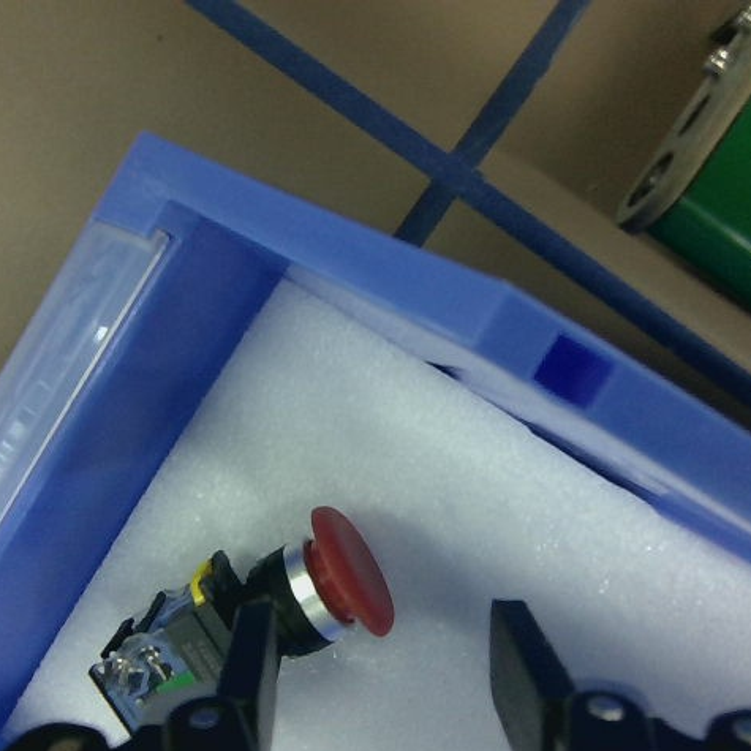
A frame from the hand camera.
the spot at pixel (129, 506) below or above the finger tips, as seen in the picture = Above
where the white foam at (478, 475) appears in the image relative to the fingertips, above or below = Above
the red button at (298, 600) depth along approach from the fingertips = 2.7 centimeters
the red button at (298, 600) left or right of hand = Left
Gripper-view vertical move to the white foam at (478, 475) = Up
